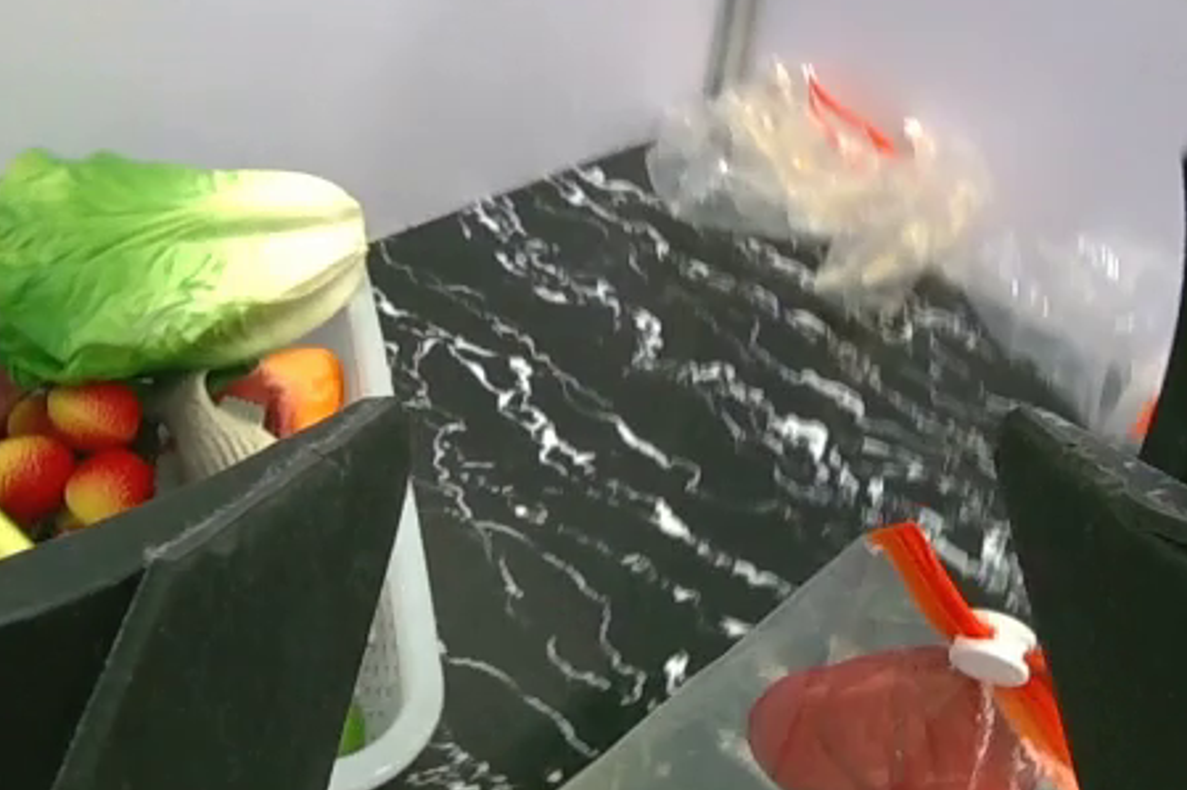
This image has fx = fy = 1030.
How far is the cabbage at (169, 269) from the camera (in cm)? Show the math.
Physical size ≈ 10.2 cm
Edge pixels: (163, 164), (176, 370)
Size in the image = √((176 − 163)² + (370 − 164)²) = 206 px
Distance from the camera = focal length × physical size / size in the image = 1030 × 10.2 / 206 = 51.0 cm
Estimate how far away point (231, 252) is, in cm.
49.5
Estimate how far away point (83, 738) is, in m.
0.07
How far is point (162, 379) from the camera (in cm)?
50.7
